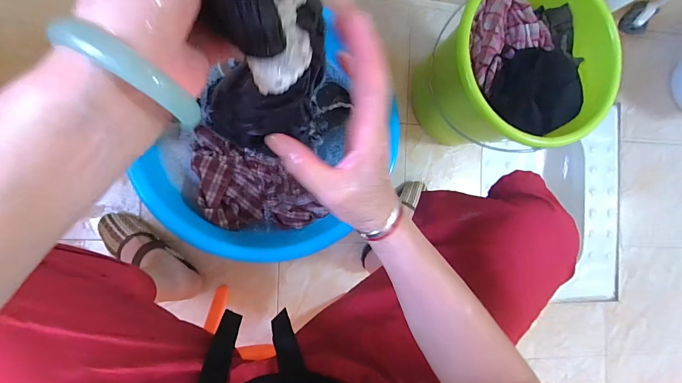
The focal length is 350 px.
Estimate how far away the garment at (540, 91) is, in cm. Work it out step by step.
Edge pixels: (486, 97), (583, 97)
Real span ≈ 16.9 cm
Span in the image = 583 - 486 = 97 px
Depth = focal length · real span / span in the image = 350 · 16.9 / 97 = 61.0 cm
